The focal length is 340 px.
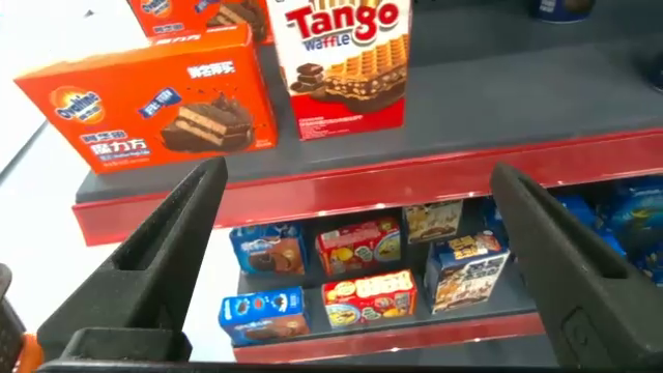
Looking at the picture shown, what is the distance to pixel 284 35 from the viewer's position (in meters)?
0.224

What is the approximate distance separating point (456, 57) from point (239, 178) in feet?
0.882

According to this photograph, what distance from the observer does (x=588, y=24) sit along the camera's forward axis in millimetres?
412

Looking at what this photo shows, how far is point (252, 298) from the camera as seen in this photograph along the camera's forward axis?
52.7 centimetres

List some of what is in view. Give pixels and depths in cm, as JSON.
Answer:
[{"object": "waffle box", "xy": [347, 62], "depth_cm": 24.3}, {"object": "orange cake box", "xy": [154, 97], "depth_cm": 24.5}]

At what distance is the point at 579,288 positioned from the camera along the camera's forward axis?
80 mm

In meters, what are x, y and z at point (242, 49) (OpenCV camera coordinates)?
(-0.058, -0.094, 0.225)

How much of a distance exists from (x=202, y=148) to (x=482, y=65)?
0.962 feet

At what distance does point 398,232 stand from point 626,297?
515mm

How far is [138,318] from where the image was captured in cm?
7.1

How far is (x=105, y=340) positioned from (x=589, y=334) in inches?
4.03

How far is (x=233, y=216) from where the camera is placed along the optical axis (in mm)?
286

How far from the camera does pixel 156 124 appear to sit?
261 millimetres

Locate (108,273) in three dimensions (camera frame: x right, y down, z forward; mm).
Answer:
(-51, 19, 77)

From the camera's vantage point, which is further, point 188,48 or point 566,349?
point 188,48

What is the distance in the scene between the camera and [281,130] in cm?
30.5

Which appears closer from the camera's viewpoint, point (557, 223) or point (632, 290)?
point (632, 290)

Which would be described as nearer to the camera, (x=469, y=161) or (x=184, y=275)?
(x=184, y=275)
